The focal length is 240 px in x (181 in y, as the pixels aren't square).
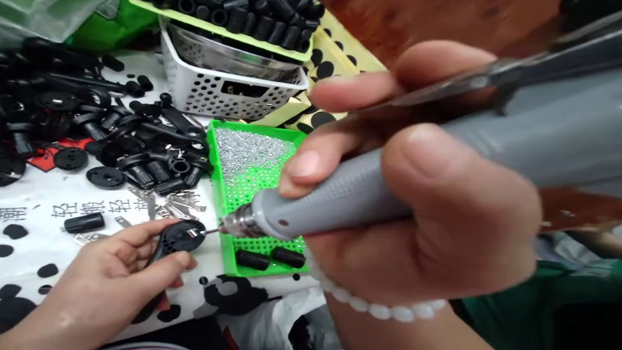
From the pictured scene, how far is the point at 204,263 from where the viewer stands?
0.213 m

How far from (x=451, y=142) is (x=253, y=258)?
201 millimetres

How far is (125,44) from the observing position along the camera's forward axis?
1.095ft

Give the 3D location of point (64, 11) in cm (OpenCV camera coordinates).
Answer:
(-26.7, -25.0, 20.1)

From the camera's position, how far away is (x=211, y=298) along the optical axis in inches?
7.78

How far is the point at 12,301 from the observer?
0.106 metres

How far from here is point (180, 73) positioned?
252mm

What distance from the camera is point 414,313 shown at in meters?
0.122

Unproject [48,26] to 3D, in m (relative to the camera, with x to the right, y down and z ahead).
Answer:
(-0.286, -0.228, 0.194)

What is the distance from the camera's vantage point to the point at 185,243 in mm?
173

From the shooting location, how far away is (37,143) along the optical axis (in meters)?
0.175

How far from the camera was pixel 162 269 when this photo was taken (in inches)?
5.39

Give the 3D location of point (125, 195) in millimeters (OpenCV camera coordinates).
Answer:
(-184, 28, 202)
